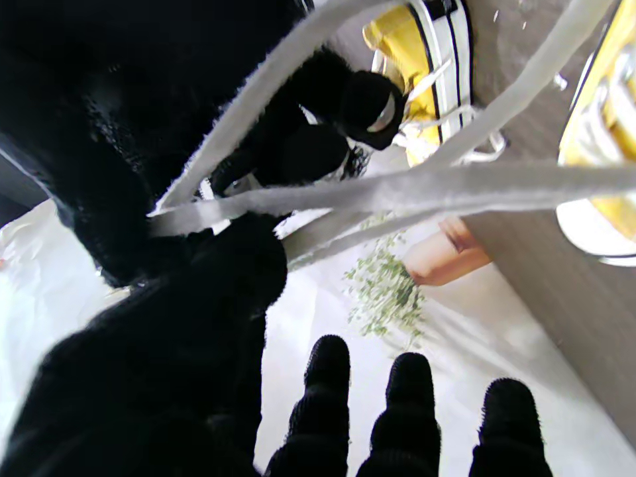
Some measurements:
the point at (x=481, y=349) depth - 458 millimetres
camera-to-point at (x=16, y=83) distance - 91 millimetres
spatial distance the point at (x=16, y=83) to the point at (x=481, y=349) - 499 millimetres
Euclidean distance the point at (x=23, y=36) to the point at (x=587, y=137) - 181 millimetres
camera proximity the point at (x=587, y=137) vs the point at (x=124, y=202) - The point at (x=124, y=202)
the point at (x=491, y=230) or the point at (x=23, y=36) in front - The point at (x=23, y=36)
